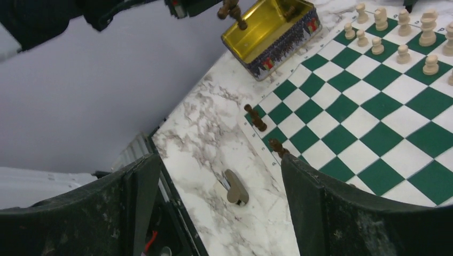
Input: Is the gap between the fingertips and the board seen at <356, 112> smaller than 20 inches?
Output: Yes.
